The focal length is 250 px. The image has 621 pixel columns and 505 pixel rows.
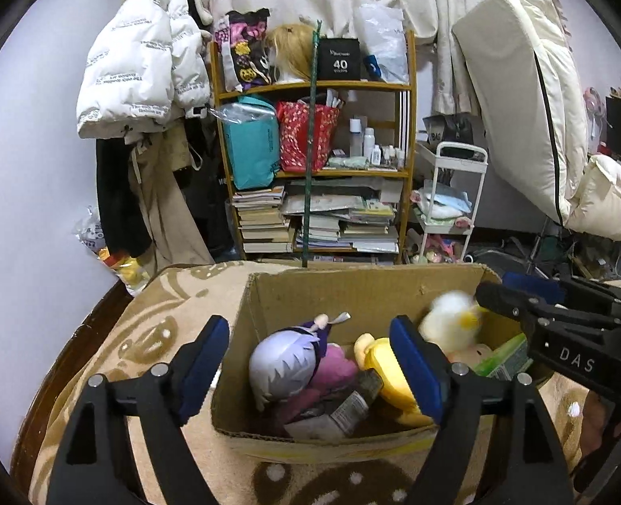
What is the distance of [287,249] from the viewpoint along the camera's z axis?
99.6 centimetres

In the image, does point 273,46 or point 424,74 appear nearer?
point 273,46

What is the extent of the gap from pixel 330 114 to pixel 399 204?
1.451 ft

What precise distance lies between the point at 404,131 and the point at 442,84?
28.5cm

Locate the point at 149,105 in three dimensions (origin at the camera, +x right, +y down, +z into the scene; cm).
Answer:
(-40.7, -37.4, 44.7)

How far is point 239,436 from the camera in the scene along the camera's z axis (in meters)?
0.10

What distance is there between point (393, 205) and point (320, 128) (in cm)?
41.8

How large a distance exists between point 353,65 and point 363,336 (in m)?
0.81

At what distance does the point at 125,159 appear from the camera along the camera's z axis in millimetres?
621

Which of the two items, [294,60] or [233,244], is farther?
[233,244]

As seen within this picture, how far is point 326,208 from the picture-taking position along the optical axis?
3.026 feet

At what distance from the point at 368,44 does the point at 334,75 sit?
18.2 centimetres

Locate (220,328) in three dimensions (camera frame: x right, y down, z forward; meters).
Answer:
(-0.039, 0.033, 0.099)

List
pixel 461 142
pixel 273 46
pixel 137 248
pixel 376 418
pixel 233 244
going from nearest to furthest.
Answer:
pixel 376 418
pixel 461 142
pixel 273 46
pixel 137 248
pixel 233 244

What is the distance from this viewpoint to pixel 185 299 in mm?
352

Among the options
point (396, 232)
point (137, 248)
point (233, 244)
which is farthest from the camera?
point (233, 244)

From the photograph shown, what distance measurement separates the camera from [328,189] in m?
0.94

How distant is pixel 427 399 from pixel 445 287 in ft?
0.61

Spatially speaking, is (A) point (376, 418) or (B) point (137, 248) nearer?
(A) point (376, 418)

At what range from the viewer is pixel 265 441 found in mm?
96

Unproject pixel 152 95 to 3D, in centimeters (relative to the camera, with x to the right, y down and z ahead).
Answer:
(-39.8, -39.5, 43.6)

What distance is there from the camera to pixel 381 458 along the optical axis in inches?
5.77

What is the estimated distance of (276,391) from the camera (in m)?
0.15
